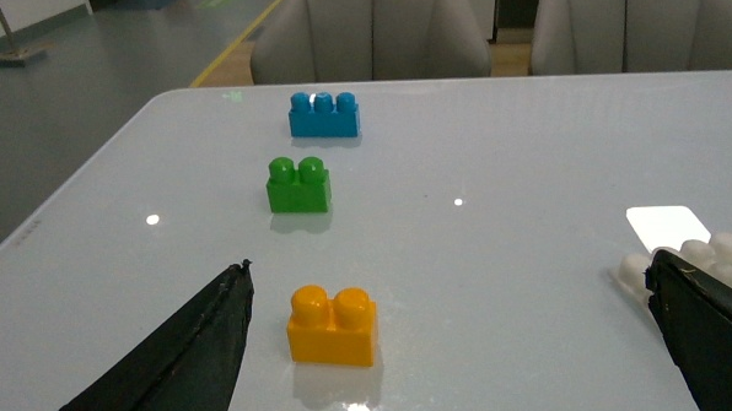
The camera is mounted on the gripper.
How far is the block @ (x=328, y=330) beyond where the jaws currently end, along the gripper axis (cm)? -> 16.7 centimetres
Estimate the sideways and vertical offset of the block @ (x=328, y=330) from the gripper's line of sight. (Unit: cm) -> left: 5.5 centimetres / down: 22.1 centimetres
